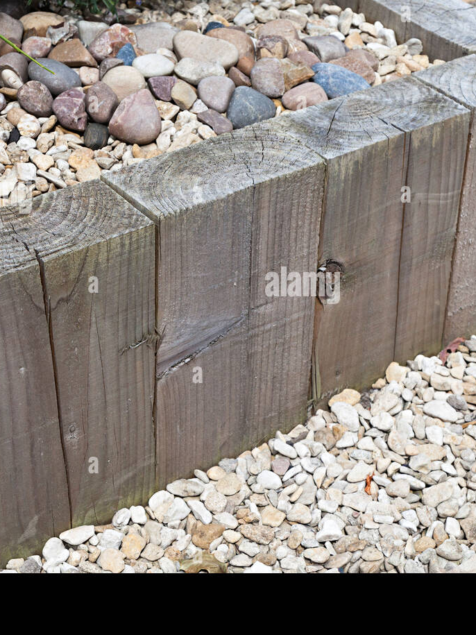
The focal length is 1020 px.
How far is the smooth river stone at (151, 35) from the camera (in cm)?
268.6
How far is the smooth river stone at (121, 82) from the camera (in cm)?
248.7
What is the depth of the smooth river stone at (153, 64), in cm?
254.1
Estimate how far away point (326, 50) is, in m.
2.771
